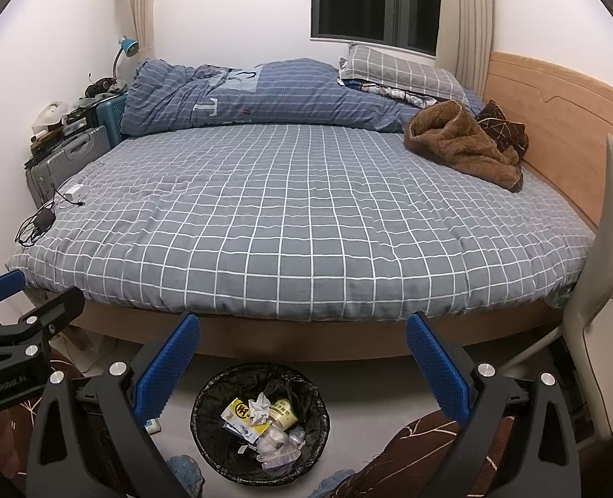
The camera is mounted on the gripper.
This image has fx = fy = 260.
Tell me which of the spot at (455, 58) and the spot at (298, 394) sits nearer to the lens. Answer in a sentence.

Checking the spot at (455, 58) against the spot at (298, 394), the one with less depth is the spot at (298, 394).

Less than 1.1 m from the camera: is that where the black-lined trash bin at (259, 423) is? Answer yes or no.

Yes

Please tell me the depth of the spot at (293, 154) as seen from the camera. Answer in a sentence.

The spot at (293, 154) appears at a camera distance of 0.764 m.

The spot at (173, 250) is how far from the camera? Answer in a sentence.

The camera sees the spot at (173, 250) at a depth of 0.397 m.

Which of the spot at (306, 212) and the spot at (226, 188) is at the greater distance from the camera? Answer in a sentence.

Comparing how far the spot at (306, 212) and the spot at (226, 188) are from the camera, the farther is the spot at (226, 188).

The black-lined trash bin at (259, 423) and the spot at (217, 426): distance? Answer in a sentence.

The black-lined trash bin at (259, 423) and the spot at (217, 426) sit about 0.105 m from each other.

